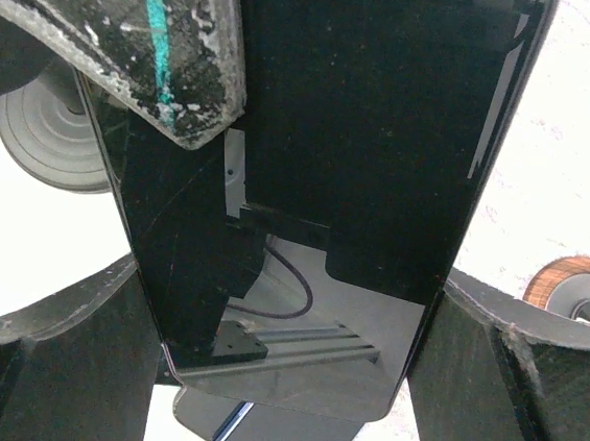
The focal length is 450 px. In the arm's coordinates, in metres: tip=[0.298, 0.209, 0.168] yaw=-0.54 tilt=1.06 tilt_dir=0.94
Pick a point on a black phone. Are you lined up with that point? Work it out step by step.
Black phone: pixel (347, 118)
Going straight down, the gripper lands at: (281, 242)
Gap right in the image ≈ 0.000 m
Gap up in the image ≈ 0.016 m
Image right, in the arm's axes = (cos(yaw), sin(yaw)) = (cos(-0.54), sin(-0.54)) = (0.858, -0.514)
Image up, in the arm's axes = (-sin(yaw), cos(yaw)) = (0.514, 0.858)
Move = gap right · image right + gap up · image up = 0.000 · (0.858, -0.514) + 0.016 · (0.514, 0.858) = (0.008, 0.014) m
Target = tip + move = (0.298, 0.209) + (0.008, 0.014) = (0.306, 0.223) m
Length of the move = √(0.008² + 0.014²) = 0.016 m
Lined up (within 0.02 m)? 0.016 < 0.02, so yes
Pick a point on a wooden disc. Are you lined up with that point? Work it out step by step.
Wooden disc: pixel (548, 279)
Going straight down, the gripper lands at: (281, 242)
Gap right in the image ≈ 0.213 m
Gap up in the image ≈ -0.018 m
Image right, in the arm's axes = (cos(yaw), sin(yaw)) = (cos(-0.54), sin(-0.54)) = (0.858, -0.514)
Image up, in the arm's axes = (-sin(yaw), cos(yaw)) = (0.514, 0.858)
Move = gap right · image right + gap up · image up = 0.213 · (0.858, -0.514) + (-0.018) · (0.514, 0.858) = (0.174, -0.125) m
Target = tip + move = (0.298, 0.209) + (0.174, -0.125) = (0.472, 0.084) m
Length of the move = √(0.174² + (-0.125)²) = 0.214 m
Lined up (within 0.02 m)? 0.214 ≥ 0.02, so no
